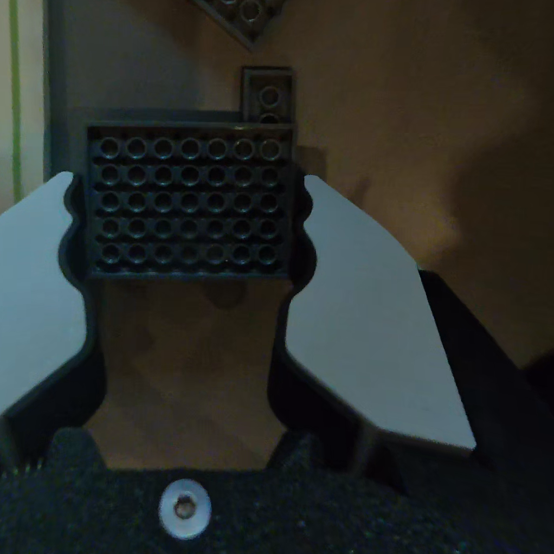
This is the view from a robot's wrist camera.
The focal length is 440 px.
The distance between the lens and pixel 160,504 is 2.1 inches.
Measured from the camera, pixel 451,21 is 5.3 inches away.
Measured from the camera, pixel 16,179 is 4.9 inches away.
Relative to the camera, pixel 463,154 sits at a depth of 6.0 inches.
Seen from the camera, pixel 6,215 lies at a depth of 3.6 inches.
In camera coordinates, pixel 92,385 has a depth of 2.9 inches.
Measured point to point, pixel 160,504 and pixel 16,179 are 4.5 inches apart.
